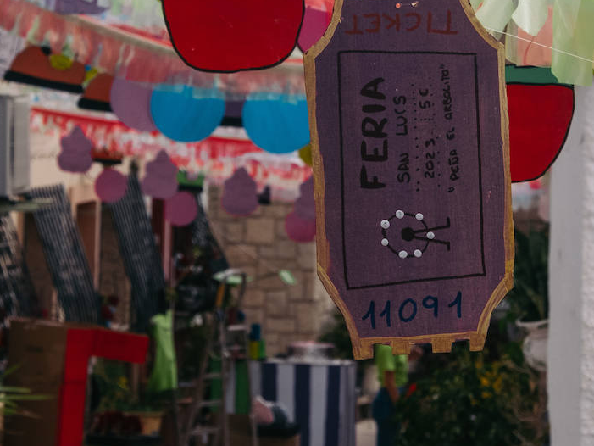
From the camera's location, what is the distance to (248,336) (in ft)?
47.7

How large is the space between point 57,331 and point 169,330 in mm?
3541

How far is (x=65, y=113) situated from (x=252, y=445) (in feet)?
12.0

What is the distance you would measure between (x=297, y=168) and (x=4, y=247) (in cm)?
262

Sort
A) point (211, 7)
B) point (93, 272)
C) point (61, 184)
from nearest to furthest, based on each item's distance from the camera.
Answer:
point (211, 7)
point (61, 184)
point (93, 272)

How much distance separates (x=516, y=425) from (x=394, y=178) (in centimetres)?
528

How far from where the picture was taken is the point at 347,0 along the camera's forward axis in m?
2.23

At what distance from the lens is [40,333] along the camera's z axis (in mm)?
7208

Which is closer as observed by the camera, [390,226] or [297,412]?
[390,226]

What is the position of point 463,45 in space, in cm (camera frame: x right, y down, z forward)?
(30, -32, 223)

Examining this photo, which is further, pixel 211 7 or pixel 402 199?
pixel 211 7

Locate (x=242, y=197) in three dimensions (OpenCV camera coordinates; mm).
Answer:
(-397, -186, 9183)

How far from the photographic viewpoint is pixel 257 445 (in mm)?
11889

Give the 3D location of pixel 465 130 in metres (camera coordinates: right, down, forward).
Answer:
(0.31, -0.17, 2.22)

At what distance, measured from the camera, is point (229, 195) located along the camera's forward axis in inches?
361

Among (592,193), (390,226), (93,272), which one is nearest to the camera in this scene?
(390,226)

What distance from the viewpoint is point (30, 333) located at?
23.8 feet

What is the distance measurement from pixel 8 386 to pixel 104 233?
762 centimetres

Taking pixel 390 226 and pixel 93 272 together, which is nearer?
pixel 390 226

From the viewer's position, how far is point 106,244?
1500cm

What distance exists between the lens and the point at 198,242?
13.8 meters

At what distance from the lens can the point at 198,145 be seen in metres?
11.8

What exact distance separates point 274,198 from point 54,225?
248 inches
